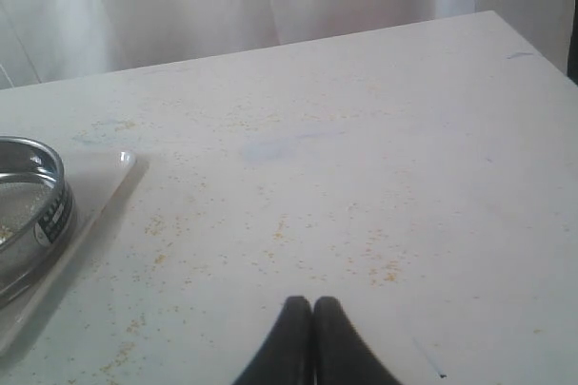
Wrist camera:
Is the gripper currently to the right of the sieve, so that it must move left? Yep.
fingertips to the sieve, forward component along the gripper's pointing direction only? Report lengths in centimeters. 18.9 centimetres.
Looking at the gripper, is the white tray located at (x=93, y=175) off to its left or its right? Left.
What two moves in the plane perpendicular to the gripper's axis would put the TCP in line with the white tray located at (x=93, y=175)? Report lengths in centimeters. Left by 20.6 centimetres and down by 5.9 centimetres.
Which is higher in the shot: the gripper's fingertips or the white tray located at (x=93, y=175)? The white tray located at (x=93, y=175).
